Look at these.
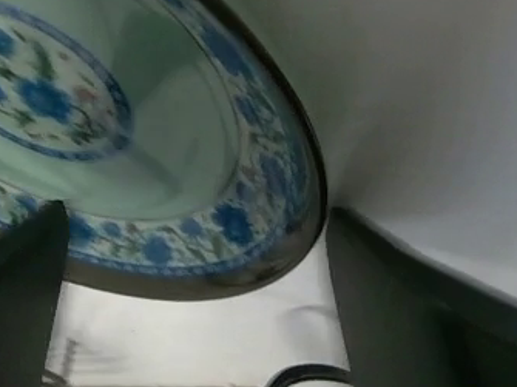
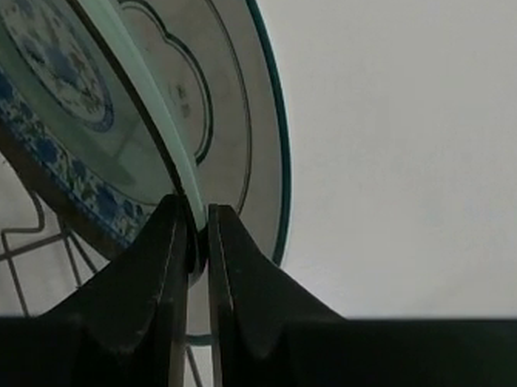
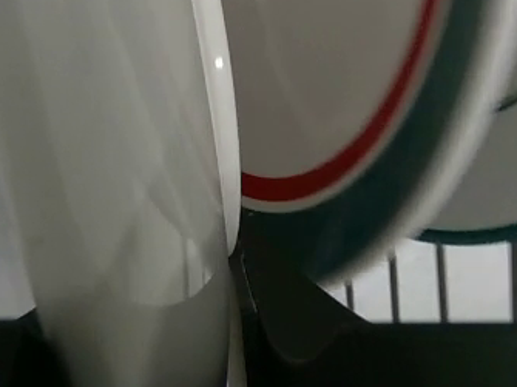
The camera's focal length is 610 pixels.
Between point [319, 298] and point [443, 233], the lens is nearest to point [319, 298].
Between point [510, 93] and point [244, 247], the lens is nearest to point [244, 247].
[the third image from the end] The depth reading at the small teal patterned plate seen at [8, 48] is 12.5cm.
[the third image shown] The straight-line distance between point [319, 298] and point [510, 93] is 10.7cm.
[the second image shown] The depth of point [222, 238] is 11.8cm.
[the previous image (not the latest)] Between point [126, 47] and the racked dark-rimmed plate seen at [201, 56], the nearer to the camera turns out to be point [126, 47].
